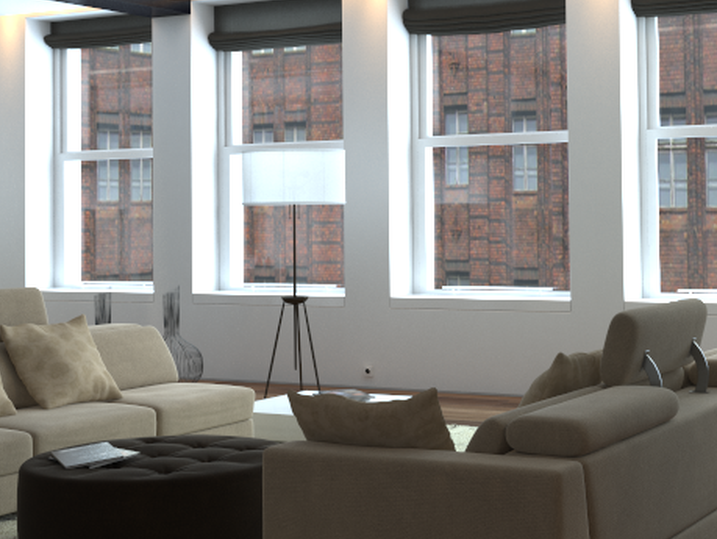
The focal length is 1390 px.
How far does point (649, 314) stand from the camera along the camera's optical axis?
4839mm

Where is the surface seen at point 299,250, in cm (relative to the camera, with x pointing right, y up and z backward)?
(-46, 15, -1105)

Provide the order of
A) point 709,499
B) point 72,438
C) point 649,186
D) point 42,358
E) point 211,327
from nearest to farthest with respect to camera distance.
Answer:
point 709,499
point 72,438
point 42,358
point 649,186
point 211,327

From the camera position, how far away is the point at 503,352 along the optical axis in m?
9.73

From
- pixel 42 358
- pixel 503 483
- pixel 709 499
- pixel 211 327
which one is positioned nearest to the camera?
pixel 503 483

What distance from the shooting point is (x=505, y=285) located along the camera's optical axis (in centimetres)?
1007

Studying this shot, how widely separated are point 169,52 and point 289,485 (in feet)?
24.6

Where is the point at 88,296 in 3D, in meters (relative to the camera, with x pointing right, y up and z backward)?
(-2.21, -0.21, -11.81)

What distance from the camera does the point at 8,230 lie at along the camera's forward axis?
1227cm

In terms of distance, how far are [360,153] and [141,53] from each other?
2.62m

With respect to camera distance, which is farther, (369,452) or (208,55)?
(208,55)

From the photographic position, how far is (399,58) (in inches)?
405

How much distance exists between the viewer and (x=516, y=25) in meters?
9.84

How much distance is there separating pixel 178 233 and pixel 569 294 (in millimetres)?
3303

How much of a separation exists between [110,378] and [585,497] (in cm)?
370

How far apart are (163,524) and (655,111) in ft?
17.9

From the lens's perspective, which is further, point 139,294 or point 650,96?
point 139,294

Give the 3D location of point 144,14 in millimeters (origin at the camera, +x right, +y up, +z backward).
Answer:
(-1698, 2032, -11159)

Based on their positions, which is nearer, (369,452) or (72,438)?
(369,452)

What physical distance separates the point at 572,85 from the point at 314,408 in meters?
5.52

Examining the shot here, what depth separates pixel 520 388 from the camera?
9.67 metres

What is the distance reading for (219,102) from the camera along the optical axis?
1141 cm

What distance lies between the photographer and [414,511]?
4.04m
